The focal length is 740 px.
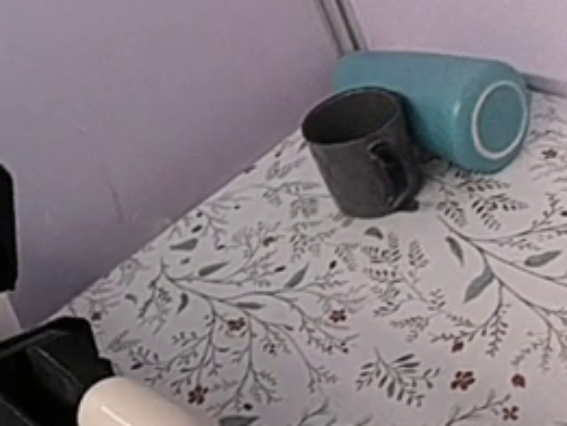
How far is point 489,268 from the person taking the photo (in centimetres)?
56.5

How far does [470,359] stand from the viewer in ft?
1.650

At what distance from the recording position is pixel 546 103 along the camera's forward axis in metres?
0.709

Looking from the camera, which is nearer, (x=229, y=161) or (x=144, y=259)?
(x=144, y=259)

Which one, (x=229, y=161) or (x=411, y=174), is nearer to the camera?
(x=411, y=174)

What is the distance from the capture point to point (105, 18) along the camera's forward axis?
2.468 ft

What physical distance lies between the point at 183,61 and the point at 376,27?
0.243 meters

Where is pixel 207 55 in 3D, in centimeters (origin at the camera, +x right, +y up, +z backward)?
(-8.4, 18.1, -83.7)

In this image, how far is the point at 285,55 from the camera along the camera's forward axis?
898 mm

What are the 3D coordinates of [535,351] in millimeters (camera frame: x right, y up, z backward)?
(176, -91, -488)

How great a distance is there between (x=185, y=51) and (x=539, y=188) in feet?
1.367

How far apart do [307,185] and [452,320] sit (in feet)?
0.848

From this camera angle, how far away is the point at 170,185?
855 millimetres

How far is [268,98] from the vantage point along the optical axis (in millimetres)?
902

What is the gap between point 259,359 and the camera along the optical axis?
0.578m

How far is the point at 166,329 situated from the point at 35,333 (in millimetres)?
379

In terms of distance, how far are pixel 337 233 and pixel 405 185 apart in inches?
3.11

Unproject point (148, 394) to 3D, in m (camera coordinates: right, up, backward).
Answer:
(-0.036, -0.050, -0.198)

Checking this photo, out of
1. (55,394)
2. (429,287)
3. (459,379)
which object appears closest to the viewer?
(55,394)

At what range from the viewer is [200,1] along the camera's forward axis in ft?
2.664

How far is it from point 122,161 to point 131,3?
176 millimetres

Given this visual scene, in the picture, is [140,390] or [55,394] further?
[55,394]

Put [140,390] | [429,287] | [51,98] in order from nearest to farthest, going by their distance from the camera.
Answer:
[140,390]
[429,287]
[51,98]
